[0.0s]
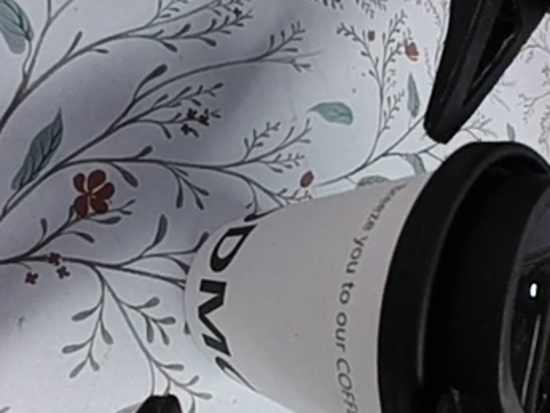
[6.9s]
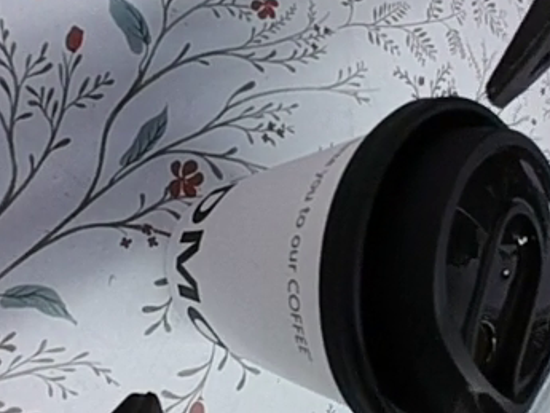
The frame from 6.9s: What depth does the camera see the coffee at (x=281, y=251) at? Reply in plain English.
Roughly 0.121 meters from the viewpoint.
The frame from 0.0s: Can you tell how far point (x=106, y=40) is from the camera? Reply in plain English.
Its depth is about 0.173 meters.
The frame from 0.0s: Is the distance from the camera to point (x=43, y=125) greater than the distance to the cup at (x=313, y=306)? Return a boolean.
True
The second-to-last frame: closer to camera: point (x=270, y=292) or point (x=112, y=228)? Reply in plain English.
Point (x=270, y=292) is closer.
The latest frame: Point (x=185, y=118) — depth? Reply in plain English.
About 0.206 meters from the camera.
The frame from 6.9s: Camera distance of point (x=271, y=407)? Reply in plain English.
It's 0.222 meters away.
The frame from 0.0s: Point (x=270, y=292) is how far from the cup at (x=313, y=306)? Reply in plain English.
Roughly 0.018 meters.
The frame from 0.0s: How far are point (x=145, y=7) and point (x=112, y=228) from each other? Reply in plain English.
The distance is about 0.079 meters.
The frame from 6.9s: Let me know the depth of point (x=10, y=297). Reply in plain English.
About 0.163 meters from the camera.
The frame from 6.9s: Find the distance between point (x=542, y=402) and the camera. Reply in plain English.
It's 0.364 meters away.
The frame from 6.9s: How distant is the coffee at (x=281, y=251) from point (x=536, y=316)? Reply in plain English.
It comes to 0.065 meters.
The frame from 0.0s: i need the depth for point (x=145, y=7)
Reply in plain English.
0.183 meters, roughly.
